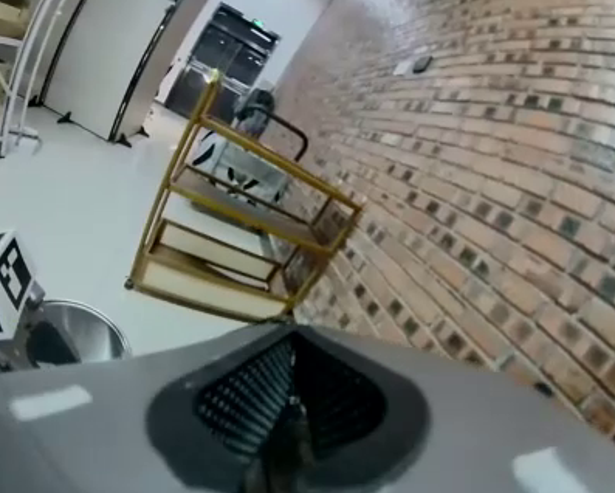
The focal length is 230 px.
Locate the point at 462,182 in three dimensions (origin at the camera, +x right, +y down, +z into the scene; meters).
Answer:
(0.457, -0.176, 0.601)

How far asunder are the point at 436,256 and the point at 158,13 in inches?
94.41

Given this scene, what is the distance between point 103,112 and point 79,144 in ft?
1.359

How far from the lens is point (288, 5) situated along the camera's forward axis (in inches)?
136.34

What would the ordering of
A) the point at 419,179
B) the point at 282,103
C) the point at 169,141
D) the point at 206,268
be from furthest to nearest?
the point at 282,103 → the point at 169,141 → the point at 206,268 → the point at 419,179

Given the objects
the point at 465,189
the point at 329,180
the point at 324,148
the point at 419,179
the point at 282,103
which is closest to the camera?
the point at 465,189

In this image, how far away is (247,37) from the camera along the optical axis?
12.177 ft

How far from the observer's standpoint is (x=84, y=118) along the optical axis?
4.317ft

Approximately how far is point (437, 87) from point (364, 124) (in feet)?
1.410

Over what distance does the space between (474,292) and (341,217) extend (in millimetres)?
641

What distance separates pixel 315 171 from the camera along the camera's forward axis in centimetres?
142.1

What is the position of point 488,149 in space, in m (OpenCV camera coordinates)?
(0.528, -0.260, 0.545)

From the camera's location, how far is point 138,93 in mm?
1487

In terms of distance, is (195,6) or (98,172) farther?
(195,6)

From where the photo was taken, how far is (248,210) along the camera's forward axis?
81.9cm

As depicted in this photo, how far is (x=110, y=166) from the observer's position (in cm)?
126.6

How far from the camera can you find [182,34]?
4.947 ft

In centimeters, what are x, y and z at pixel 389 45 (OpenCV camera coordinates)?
(55.0, -125.6, 112.8)

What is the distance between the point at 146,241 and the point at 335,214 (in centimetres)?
80.5

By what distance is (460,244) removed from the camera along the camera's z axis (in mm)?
568

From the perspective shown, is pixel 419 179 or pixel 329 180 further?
pixel 329 180

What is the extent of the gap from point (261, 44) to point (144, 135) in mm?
3640

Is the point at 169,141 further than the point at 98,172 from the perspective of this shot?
Yes
